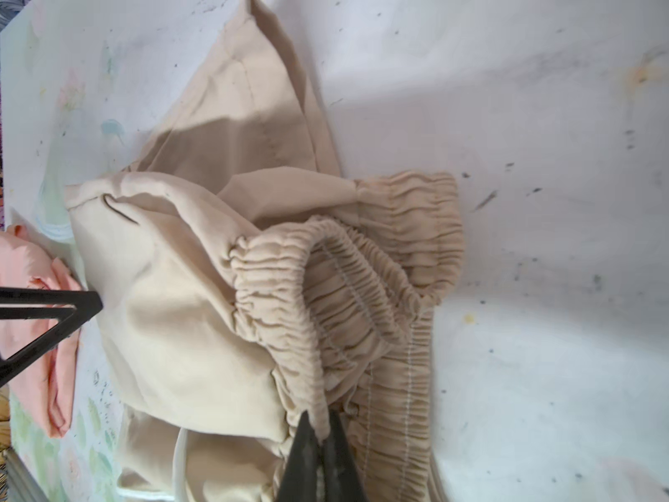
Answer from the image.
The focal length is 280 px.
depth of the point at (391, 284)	11.8 centimetres
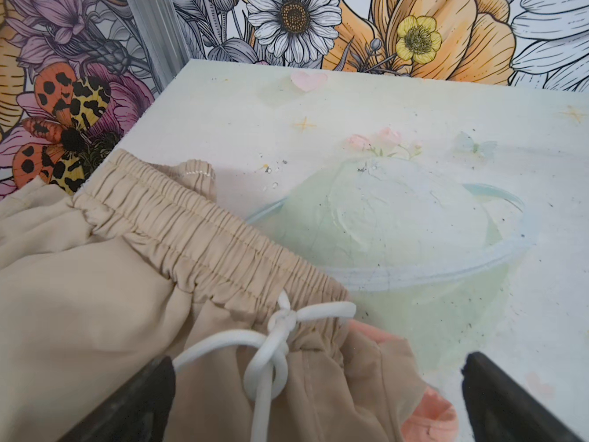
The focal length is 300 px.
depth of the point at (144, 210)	14.9 centimetres
